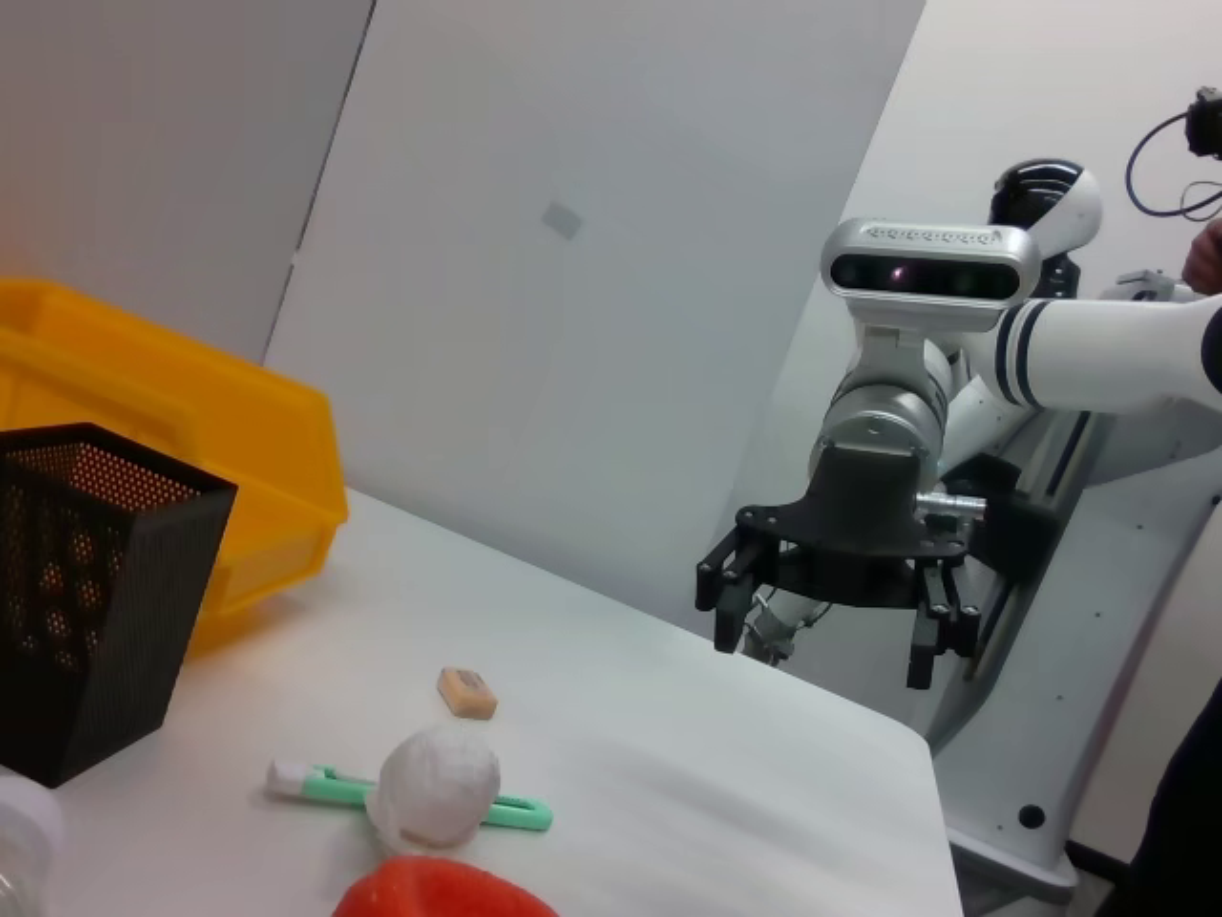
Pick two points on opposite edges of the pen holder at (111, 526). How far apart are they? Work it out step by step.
Real size: about 12.4 cm
Edges: (118, 436), (118, 749)
Size in the image = 749 - 436 = 313 px
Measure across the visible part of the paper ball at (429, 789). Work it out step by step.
Real size: about 4.4 cm
Edges: (383, 766), (483, 817)
Size in the image = sqrt((483 - 383)^2 + (817 - 766)^2) = 112 px
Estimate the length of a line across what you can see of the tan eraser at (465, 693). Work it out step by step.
Real size: about 3.5 cm
Edges: (447, 669), (485, 719)
Size in the image = sqrt((485 - 447)^2 + (719 - 669)^2) = 63 px
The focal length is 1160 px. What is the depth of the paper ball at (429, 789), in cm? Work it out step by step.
Depth = focal length * real size / size in the image = 1160 * 4.4 / 112 = 45.6 cm
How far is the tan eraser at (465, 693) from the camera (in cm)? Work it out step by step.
Depth = focal length * real size / size in the image = 1160 * 3.5 / 63 = 64.4 cm
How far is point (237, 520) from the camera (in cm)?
64.6
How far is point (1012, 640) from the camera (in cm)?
207.5
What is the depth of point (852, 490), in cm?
51.0
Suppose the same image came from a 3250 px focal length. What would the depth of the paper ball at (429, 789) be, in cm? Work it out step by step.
Depth = focal length * real size / size in the image = 3250 * 4.4 / 112 = 127.7 cm
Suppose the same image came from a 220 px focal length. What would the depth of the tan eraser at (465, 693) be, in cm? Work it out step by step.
Depth = focal length * real size / size in the image = 220 * 3.5 / 63 = 12.2 cm
